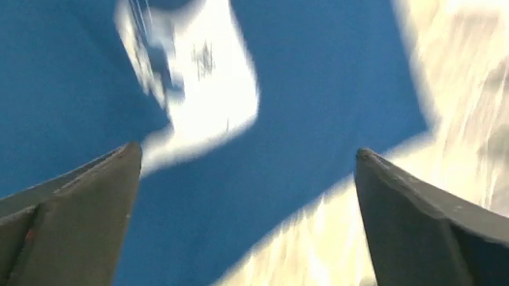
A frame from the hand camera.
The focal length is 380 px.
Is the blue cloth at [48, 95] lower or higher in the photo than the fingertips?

higher

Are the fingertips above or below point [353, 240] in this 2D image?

above

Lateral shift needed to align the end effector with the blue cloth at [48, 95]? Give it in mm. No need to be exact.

152 to the left

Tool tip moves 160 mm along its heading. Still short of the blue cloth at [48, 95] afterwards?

nope

